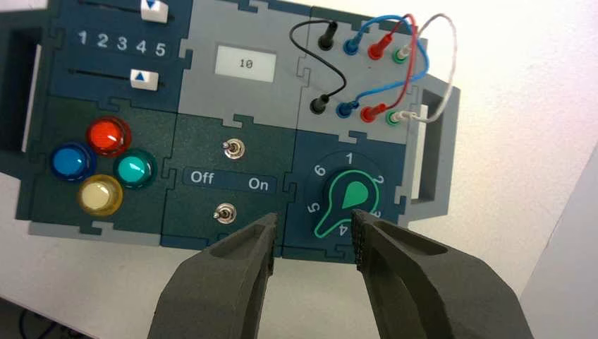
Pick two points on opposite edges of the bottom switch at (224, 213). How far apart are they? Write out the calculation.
Real size ~ 1.8 cm
Edge pixels: (214, 213), (236, 213)
Apparent size = 236 - 214 = 22 px
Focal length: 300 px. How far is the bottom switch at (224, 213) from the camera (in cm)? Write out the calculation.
Distance from the camera = focal length * real size / apparent size = 300 * 1.8 / 22 = 24.5 cm
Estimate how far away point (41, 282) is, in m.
0.306
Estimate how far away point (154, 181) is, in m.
0.240
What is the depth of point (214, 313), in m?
0.068
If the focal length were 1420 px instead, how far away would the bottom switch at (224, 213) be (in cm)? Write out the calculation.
Distance from the camera = focal length * real size / apparent size = 1420 * 1.8 / 22 = 116.2 cm
